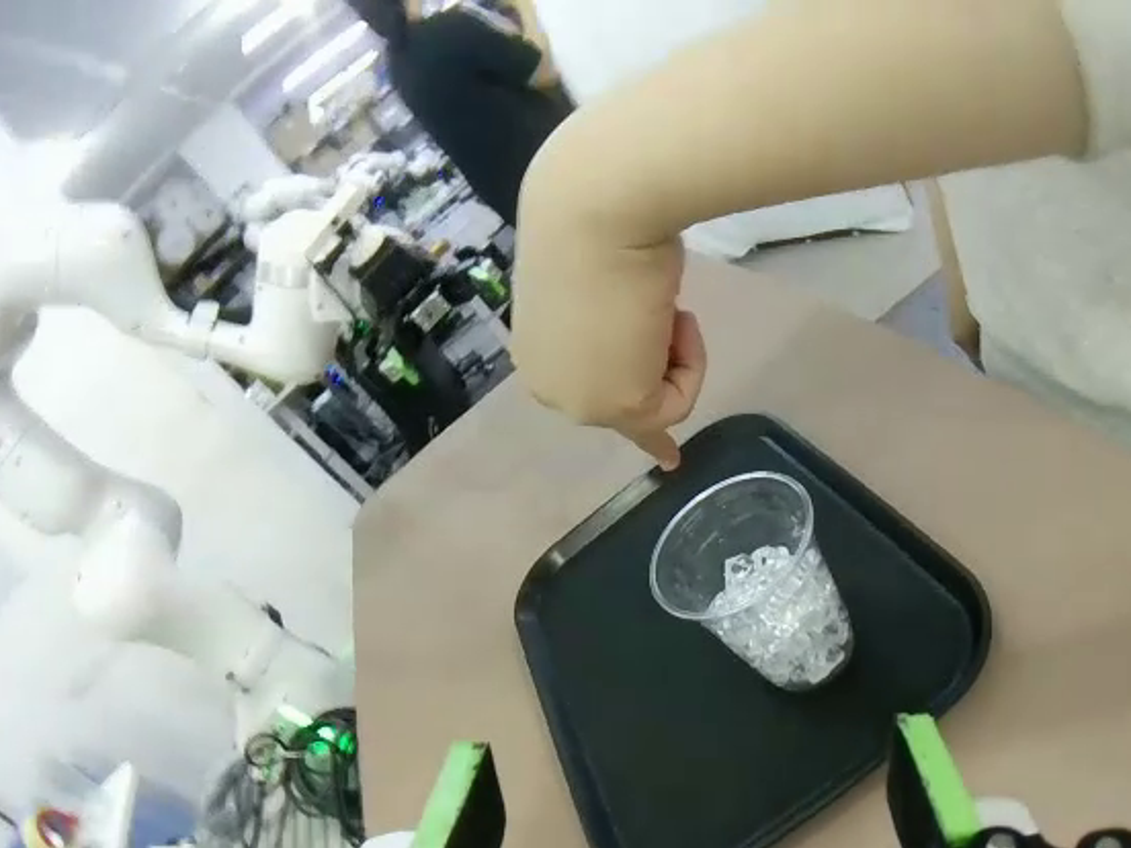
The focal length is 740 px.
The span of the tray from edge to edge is 0.265 m.
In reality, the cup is 0.082 m wide.
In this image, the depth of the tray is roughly 0.414 m.
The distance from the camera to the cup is 0.408 m.
